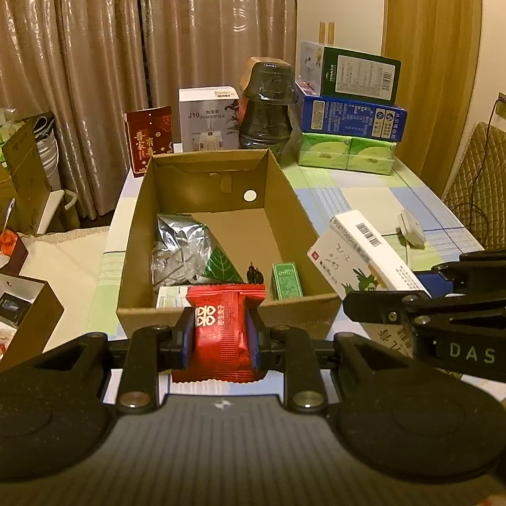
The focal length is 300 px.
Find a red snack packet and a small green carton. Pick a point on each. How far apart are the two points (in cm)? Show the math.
Red snack packet: pixel (220, 351), depth ≈ 12.9 cm
Small green carton: pixel (286, 284), depth ≈ 36.0 cm
Offset across the image ≈ 8.1 cm
Depth offset = 36.0 − 12.9 = 23.1 cm
Total distance = √(offset across the image² + depth offset²) = √(8.1² + 23.1²) = 24.5 cm
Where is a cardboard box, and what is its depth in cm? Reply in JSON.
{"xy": [266, 231], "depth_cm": 53.5}
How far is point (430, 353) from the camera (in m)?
0.090
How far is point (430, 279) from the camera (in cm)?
14.4
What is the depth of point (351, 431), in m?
0.046
